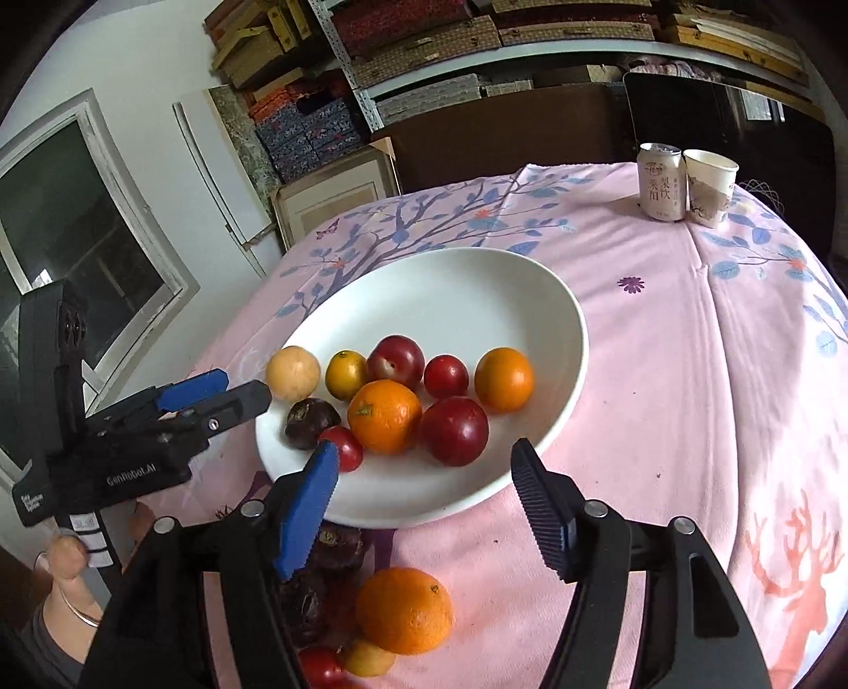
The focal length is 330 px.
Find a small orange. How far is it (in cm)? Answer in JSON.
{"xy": [404, 611], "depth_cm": 10.7}
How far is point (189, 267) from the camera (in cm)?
103.6
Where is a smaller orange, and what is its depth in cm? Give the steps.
Pixel: (504, 383)
Opposite edges: (504, 347), (504, 412)
Apparent size = 412 - 347 = 65 px
Physical size ≈ 3.8 cm
Distance from the camera = focal length * physical size / apparent size = 330 * 3.8 / 65 = 19.3 cm
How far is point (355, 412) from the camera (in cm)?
18.8
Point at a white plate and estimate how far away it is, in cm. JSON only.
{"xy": [464, 302], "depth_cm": 28.2}
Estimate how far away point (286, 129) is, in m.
1.117
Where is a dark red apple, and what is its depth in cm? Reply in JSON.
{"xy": [396, 360], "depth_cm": 21.3}
